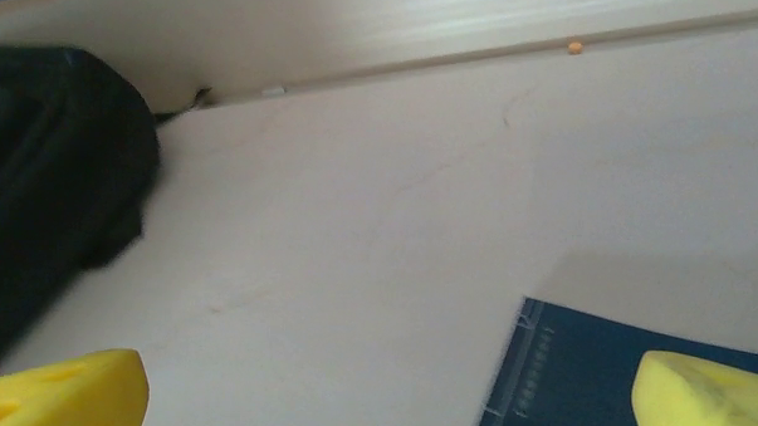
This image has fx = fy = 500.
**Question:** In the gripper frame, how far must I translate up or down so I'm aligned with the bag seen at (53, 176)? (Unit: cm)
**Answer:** The TCP, moving up or down in the tool frame to center on the bag seen at (53, 176), needs to go 6.7 centimeters down.

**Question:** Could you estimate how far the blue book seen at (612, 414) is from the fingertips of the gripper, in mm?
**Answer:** The blue book seen at (612, 414) is 181 millimeters away.

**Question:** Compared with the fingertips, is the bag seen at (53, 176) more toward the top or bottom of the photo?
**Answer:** The bag seen at (53, 176) is nearer the top of the photo than the fingertips.

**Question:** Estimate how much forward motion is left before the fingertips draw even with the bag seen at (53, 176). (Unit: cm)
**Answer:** Close to 24.1 centimeters.

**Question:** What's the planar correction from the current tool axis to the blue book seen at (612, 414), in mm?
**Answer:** To line the gripper up with the blue book seen at (612, 414) in its own frame, it should move 104 millimeters to the right and 118 millimeters down.

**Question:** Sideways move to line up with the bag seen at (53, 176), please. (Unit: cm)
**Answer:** Probably 23.4 centimeters to the left.

